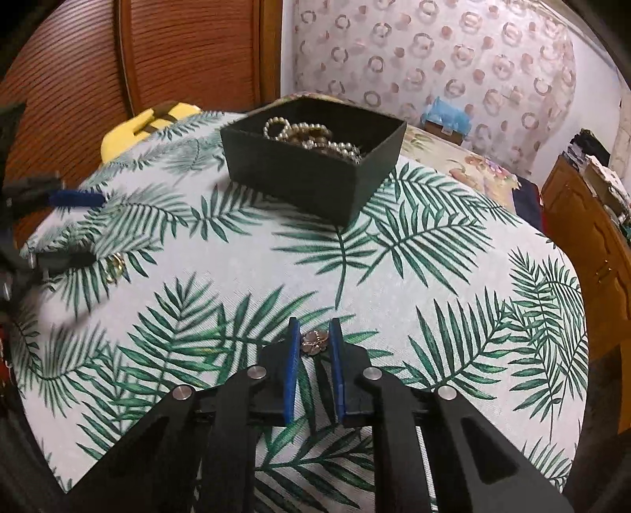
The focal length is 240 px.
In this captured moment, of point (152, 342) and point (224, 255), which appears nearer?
point (152, 342)

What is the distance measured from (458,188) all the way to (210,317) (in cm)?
27.0

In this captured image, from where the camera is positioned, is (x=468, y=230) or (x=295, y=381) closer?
(x=295, y=381)

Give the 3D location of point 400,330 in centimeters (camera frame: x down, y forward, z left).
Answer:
(3.8, 13.5, -5.1)

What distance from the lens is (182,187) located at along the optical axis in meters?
0.21

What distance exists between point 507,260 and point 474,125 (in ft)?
6.22

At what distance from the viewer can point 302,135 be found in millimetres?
214

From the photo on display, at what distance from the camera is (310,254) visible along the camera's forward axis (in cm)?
16.7

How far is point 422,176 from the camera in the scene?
0.24 meters

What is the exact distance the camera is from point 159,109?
49.3 cm

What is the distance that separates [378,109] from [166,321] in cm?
211.6

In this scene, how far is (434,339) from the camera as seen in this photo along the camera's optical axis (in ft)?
0.43

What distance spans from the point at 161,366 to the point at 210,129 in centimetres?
33.7

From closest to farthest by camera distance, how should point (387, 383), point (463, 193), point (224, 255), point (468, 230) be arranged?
point (387, 383) < point (224, 255) < point (468, 230) < point (463, 193)

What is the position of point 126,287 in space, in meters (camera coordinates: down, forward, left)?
(0.016, 0.142, 0.141)

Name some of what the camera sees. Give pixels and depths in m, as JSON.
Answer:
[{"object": "small silver ornament", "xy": [314, 340], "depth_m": 0.130}, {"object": "palm-leaf cloth", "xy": [434, 276], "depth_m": 0.160}]

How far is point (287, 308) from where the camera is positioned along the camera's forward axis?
5.59 inches

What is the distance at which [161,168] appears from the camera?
0.787ft
